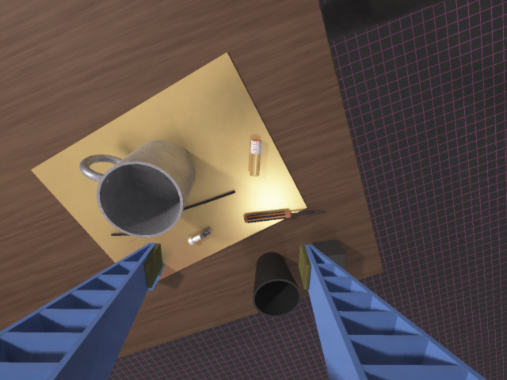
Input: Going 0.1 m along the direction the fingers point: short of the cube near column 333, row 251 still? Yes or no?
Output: Yes.
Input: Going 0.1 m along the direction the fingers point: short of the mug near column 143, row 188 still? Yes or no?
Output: Yes.
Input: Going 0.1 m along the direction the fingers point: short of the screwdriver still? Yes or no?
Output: Yes.
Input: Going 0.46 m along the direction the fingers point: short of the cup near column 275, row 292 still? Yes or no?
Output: No.
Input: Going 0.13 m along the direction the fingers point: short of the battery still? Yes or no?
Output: Yes.
